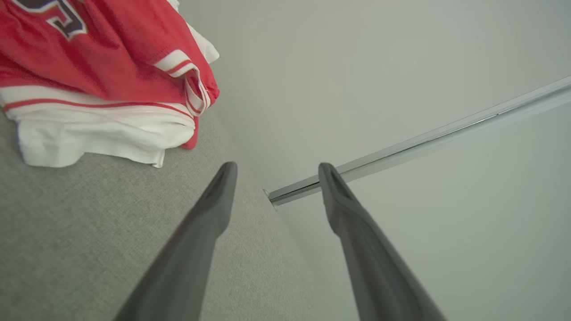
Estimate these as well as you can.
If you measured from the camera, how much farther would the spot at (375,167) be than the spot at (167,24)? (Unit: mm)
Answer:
About 543mm.
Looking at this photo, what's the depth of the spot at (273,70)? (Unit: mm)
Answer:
About 646mm.
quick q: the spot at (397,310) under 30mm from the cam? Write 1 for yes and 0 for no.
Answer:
0
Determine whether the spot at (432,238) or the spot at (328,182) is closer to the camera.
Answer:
The spot at (328,182).
